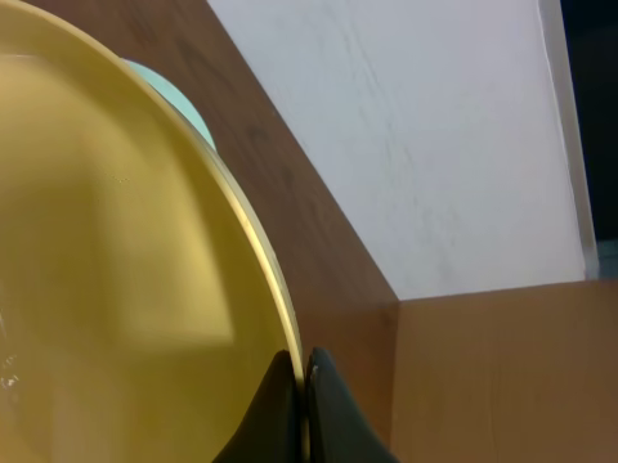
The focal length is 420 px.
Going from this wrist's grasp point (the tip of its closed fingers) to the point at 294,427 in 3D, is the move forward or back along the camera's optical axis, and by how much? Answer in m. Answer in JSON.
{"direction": "back", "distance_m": 0.029}

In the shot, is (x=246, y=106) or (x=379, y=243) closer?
(x=246, y=106)

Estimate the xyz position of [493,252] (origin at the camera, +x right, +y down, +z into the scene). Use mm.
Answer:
(333, 38, 767)

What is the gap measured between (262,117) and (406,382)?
546 mm

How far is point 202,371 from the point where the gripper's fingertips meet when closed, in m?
0.039

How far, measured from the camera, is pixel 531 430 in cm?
65.2

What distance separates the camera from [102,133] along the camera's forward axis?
0.119 metres

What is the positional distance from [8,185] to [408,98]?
53.8cm

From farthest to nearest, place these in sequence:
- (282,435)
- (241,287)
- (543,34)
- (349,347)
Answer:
(349,347), (543,34), (241,287), (282,435)

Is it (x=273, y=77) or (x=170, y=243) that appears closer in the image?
(x=170, y=243)

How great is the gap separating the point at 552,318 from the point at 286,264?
505mm

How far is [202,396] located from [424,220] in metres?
0.667

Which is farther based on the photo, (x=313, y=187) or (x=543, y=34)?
(x=313, y=187)

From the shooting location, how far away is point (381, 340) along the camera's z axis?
0.798m

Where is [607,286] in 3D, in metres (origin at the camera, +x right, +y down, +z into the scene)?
(0.517, 0.095, 0.742)

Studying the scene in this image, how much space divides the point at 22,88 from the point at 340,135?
55.7 cm

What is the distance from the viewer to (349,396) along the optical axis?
0.234ft

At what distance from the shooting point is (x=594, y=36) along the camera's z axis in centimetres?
52.4

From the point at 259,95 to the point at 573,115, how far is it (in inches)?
16.63

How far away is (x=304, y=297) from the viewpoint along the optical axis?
0.589 meters

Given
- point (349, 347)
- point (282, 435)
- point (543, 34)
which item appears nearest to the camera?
point (282, 435)

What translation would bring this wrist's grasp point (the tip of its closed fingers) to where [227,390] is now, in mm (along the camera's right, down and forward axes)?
(-19, 11, 24)

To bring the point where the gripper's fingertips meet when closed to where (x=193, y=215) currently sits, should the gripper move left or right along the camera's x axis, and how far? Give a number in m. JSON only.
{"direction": "left", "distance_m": 0.028}

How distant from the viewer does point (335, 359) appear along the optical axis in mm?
630

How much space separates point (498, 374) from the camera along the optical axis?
726 mm

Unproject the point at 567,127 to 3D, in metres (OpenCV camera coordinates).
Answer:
(0.347, -0.140, 0.574)

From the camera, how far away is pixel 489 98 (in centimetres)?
56.2
